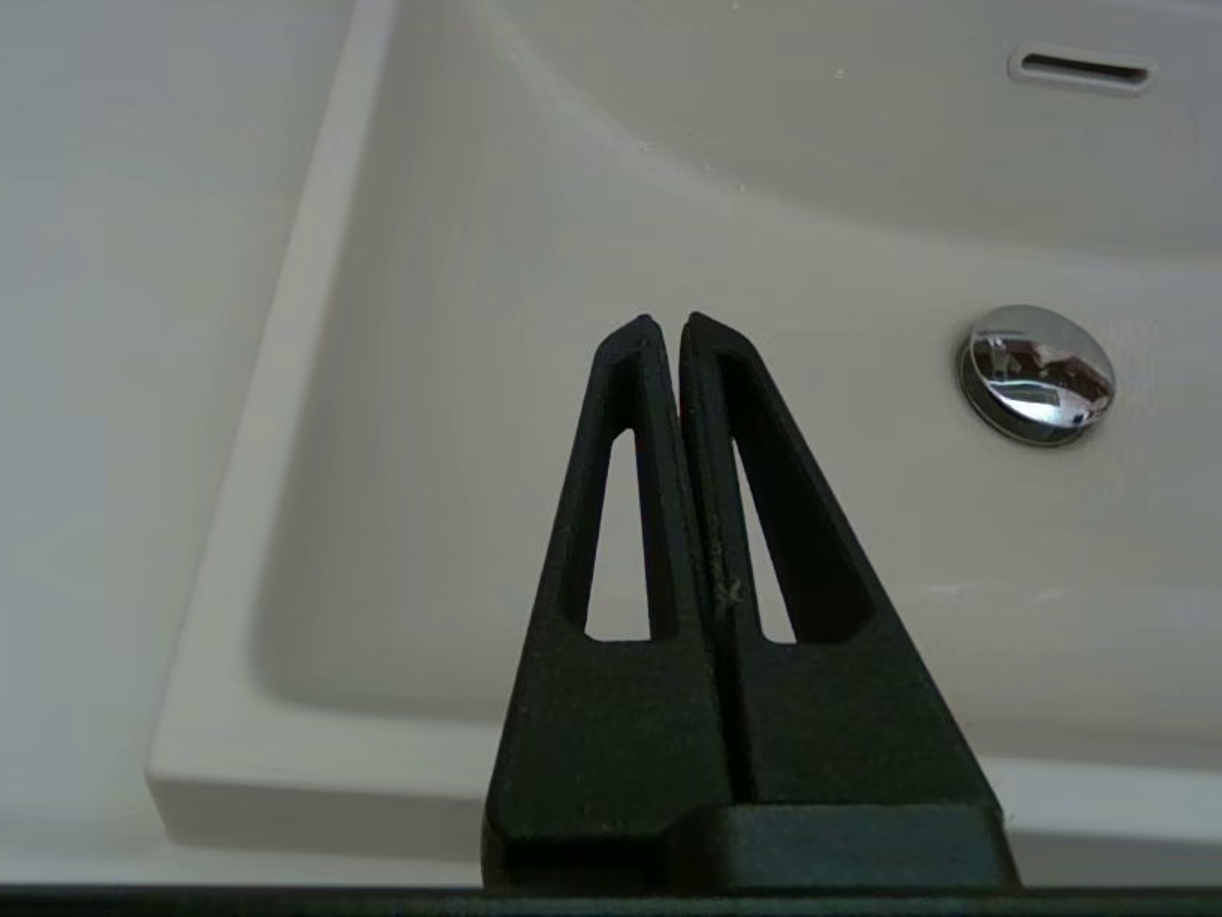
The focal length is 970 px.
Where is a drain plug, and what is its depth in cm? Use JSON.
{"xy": [1037, 371], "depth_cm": 43.7}
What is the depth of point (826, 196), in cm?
47.6
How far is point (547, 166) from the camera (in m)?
0.441
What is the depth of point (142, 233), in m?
0.364
